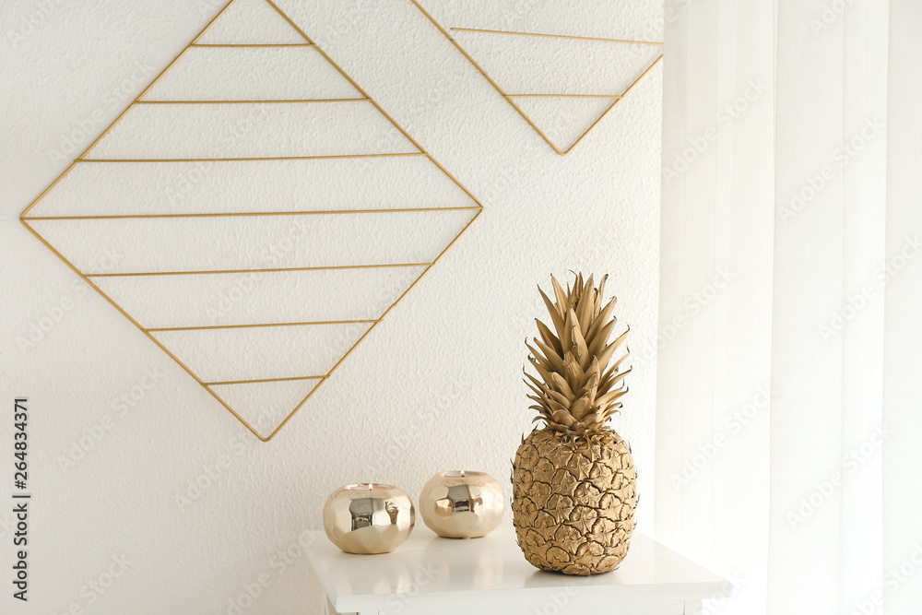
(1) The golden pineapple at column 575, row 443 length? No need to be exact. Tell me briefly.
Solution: About 0.3 m, I think.
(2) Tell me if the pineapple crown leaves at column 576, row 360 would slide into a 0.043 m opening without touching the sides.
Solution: No.
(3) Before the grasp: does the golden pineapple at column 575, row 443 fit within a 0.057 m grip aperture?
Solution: No.
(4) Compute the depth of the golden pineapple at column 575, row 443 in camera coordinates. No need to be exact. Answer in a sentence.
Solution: I'd estimate 1.3 m.
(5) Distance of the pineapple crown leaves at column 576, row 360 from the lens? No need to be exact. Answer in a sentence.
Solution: I'd estimate 1.3 m.
